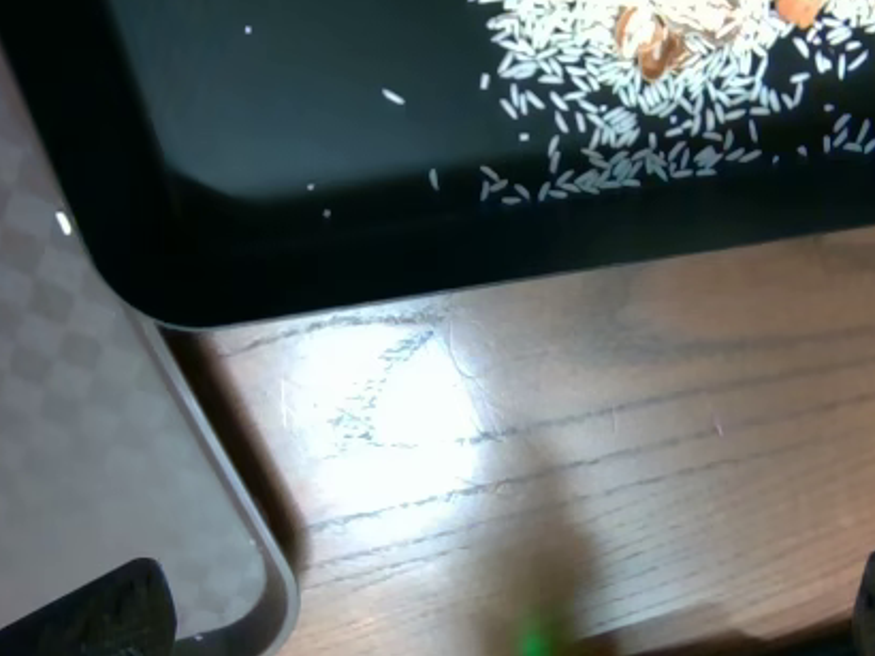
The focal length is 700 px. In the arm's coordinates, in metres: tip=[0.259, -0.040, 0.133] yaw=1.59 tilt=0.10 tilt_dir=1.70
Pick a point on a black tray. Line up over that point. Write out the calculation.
Black tray: pixel (186, 142)
Spot straight below the gripper: (458, 286)
Offset right in the image ≈ -0.078 m
Offset up in the image ≈ 0.048 m
Image right, in the arm's axes = (cos(yaw), sin(yaw)) = (cos(1.59), sin(1.59)) = (-0.019, 1.000)
Image up, in the arm's axes = (-sin(yaw), cos(yaw)) = (-1.000, -0.019)
Move = offset right × image right + offset up × image up = -0.078 × (-0.019, 1.000) + 0.048 × (-1.000, -0.019) = (-0.047, -0.079) m
New position = tip + move = (0.259, -0.040) + (-0.047, -0.079) = (0.212, -0.119) m
Length of the move = √((-0.047)² + (-0.079)²) = 0.092 m
Lined up already (within 0.02 m)? 0.092 ≥ 0.02, so no
